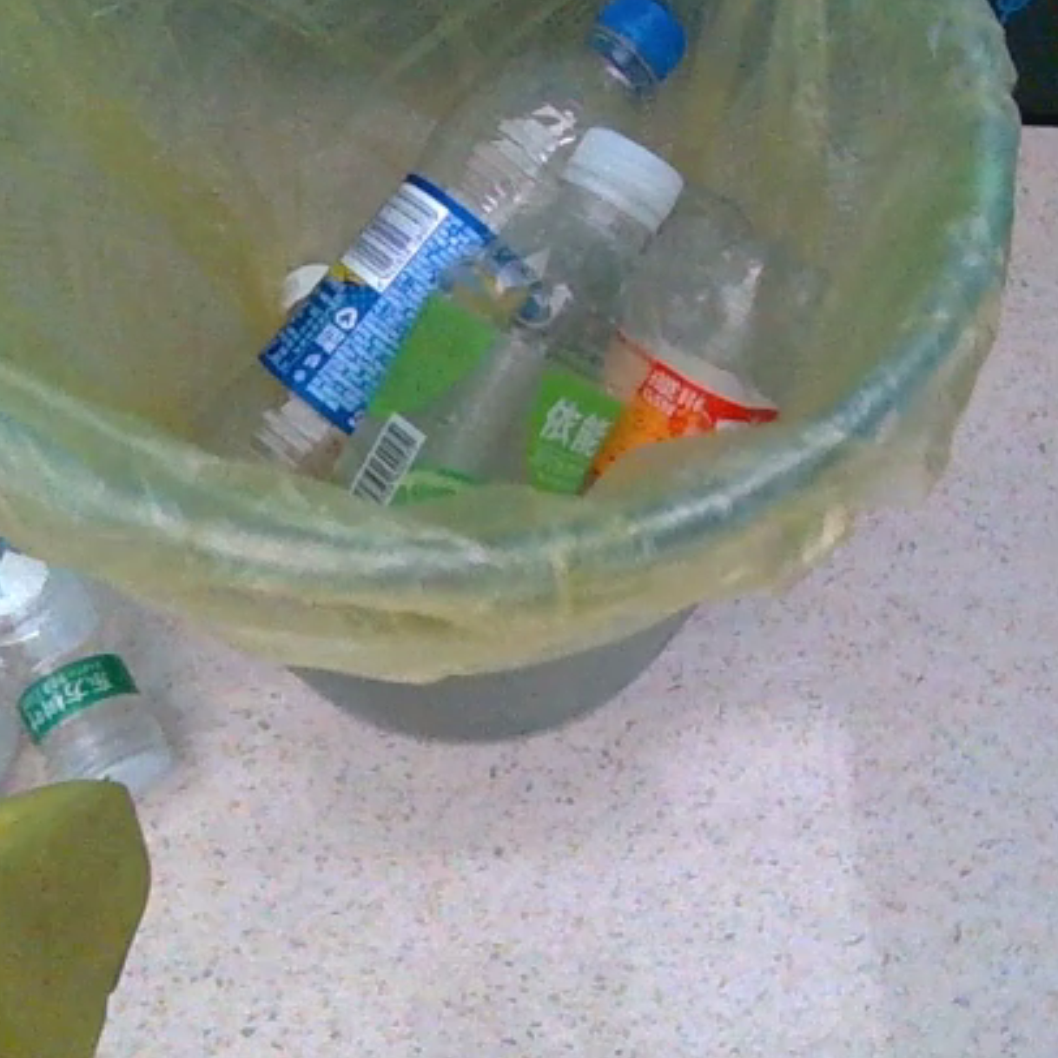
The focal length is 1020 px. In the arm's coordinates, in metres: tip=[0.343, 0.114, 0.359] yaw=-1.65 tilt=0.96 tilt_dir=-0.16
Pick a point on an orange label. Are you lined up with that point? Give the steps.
Orange label: at (673, 397)
Spot straight below the gripper: (543, 968)
Error right in the image ≈ 0.029 m
Error up in the image ≈ 0.147 m
Image right, in the arm's axes = (cos(yaw), sin(yaw)) = (cos(-1.65), sin(-1.65)) = (-0.079, -0.997)
Image up, in the arm's axes = (-sin(yaw), cos(yaw)) = (0.997, -0.079)
Move = error right * image right + error up * image up = 0.029 * (-0.079, -0.997) + 0.147 * (0.997, -0.079) = (0.144, -0.041) m
New position = tip + move = (0.343, 0.114) + (0.144, -0.041) = (0.487, 0.073) m
Distance to move = sqrt(0.144^2 + (-0.041)^2) = 0.150 m
Lined up (within 0.02 m)? 0.150 >= 0.02, so no
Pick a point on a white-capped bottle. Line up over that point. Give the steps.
White-capped bottle: at (27, 626)
Spot straight below the gripper: (543, 968)
Error right in the image ≈ -0.200 m
Error up in the image ≈ 0.114 m
Image right, in the arm's axes = (cos(yaw), sin(yaw)) = (cos(-1.65), sin(-1.65)) = (-0.079, -0.997)
Image up, in the arm's axes = (-sin(yaw), cos(yaw)) = (0.997, -0.079)
Move = error right * image right + error up * image up = -0.200 * (-0.079, -0.997) + 0.114 * (0.997, -0.079) = (0.129, 0.190) m
New position = tip + move = (0.343, 0.114) + (0.129, 0.190) = (0.472, 0.304) m
Distance to move = sqrt(0.129^2 + 0.190^2) = 0.230 m
Lined up before the move (within 0.02 m)? 0.230 >= 0.02, so no
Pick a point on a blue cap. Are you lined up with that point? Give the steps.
Blue cap: at (634, 19)
Spot straight below the gripper: (543, 968)
Error right in the image ≈ 0.015 m
Error up in the image ≈ 0.268 m
Image right, in the arm's axes = (cos(yaw), sin(yaw)) = (cos(-1.65), sin(-1.65)) = (-0.079, -0.997)
Image up, in the arm's axes = (-sin(yaw), cos(yaw)) = (0.997, -0.079)
Move = error right * image right + error up * image up = 0.015 * (-0.079, -0.997) + 0.268 * (0.997, -0.079) = (0.266, -0.036) m
New position = tip + move = (0.343, 0.114) + (0.266, -0.036) = (0.609, 0.078) m
Distance to move = sqrt(0.266^2 + (-0.036)^2) = 0.268 m
Lined up (within 0.02 m)? 0.268 >= 0.02, so no
